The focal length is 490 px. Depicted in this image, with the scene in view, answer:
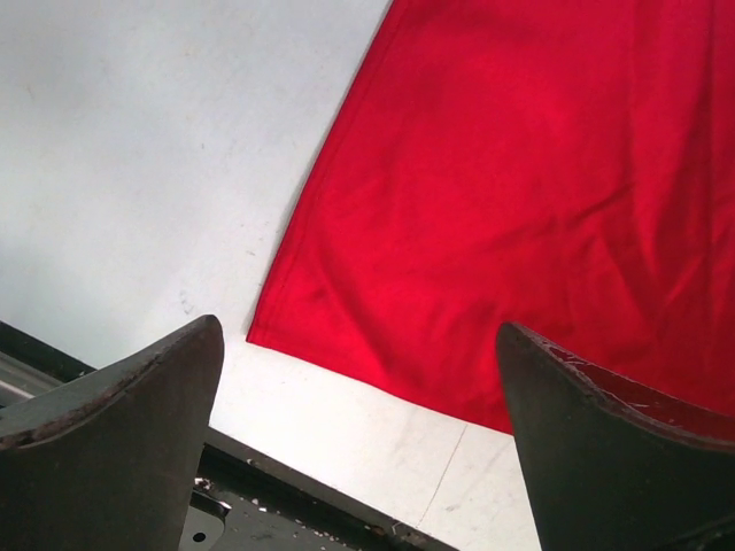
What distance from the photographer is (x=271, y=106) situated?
208mm

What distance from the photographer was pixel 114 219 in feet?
0.665

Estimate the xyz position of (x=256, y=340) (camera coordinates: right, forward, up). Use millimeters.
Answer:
(-53, 237, -31)

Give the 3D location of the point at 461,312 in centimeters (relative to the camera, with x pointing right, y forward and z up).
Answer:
(5.0, 26.7, -2.0)

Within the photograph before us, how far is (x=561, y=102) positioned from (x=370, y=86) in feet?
0.327

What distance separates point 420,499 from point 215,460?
5.03 inches

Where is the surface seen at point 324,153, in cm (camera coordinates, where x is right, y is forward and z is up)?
(-1.9, 22.0, 5.4)

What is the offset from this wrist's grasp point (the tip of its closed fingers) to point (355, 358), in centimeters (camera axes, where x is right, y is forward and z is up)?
(-0.3, 10.7, -2.5)

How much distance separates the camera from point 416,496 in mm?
298

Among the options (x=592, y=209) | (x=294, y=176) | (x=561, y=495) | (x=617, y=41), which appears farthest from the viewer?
(x=592, y=209)

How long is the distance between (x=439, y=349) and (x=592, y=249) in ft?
0.340

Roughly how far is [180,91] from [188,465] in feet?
0.476

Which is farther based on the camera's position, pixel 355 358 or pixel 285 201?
pixel 355 358

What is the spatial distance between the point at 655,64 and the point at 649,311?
0.144 metres

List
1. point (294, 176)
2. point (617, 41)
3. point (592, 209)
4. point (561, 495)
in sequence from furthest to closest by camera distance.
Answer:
point (592, 209) → point (617, 41) → point (294, 176) → point (561, 495)

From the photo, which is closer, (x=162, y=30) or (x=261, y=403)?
(x=162, y=30)

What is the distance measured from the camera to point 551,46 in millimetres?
236

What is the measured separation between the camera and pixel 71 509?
0.074 meters

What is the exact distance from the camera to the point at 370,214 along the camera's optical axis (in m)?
0.235

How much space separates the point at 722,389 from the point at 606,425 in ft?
1.130

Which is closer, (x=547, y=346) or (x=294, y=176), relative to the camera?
(x=547, y=346)

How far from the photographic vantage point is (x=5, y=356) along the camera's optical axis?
0.207 m

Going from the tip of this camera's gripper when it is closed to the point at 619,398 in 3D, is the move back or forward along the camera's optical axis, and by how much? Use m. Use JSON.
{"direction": "back", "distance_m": 0.061}

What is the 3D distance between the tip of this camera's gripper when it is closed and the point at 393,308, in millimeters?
106

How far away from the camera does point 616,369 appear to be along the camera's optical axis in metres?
0.313

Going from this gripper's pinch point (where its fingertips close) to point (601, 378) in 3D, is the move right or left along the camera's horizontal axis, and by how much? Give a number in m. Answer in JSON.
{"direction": "right", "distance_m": 0.051}

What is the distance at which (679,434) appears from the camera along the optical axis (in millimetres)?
69
